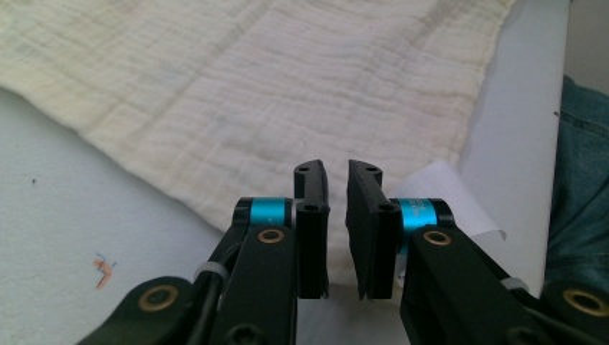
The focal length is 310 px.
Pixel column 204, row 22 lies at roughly 19 centimetres from the camera.
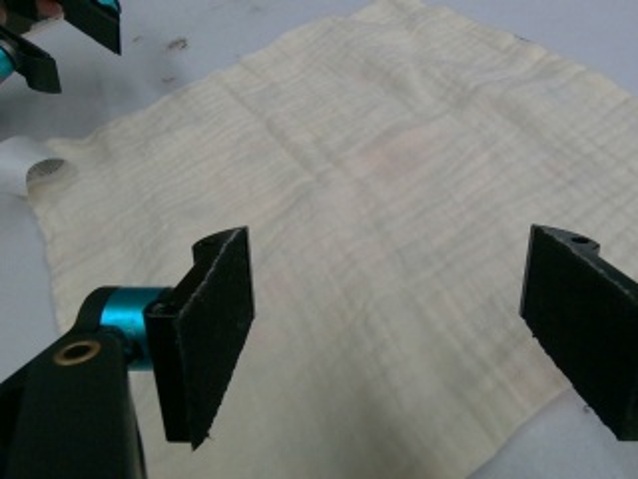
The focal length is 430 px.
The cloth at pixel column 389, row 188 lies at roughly 20 centimetres from the camera.
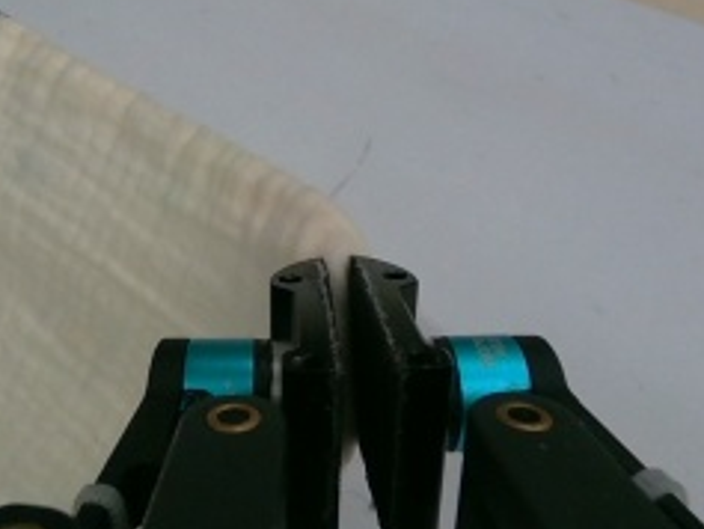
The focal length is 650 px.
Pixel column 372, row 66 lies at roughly 24 centimetres from the camera.
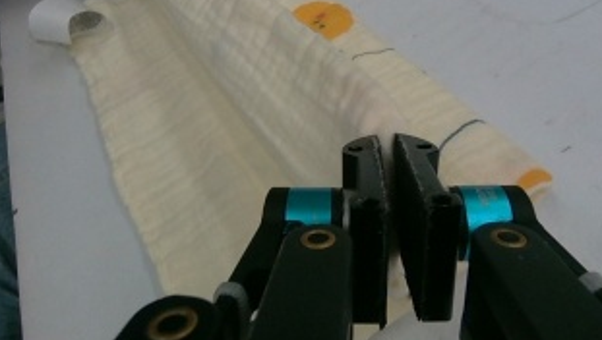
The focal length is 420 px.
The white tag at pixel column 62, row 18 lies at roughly 26 centimetres from the camera.
